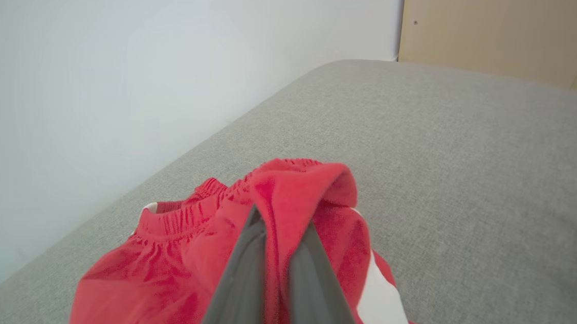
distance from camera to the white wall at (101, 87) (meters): 0.33
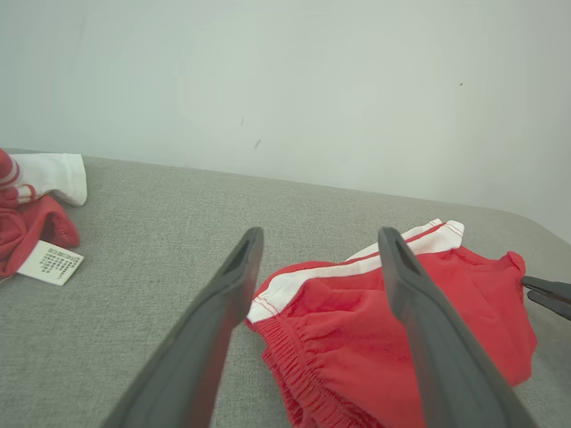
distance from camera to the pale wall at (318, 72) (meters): 0.48
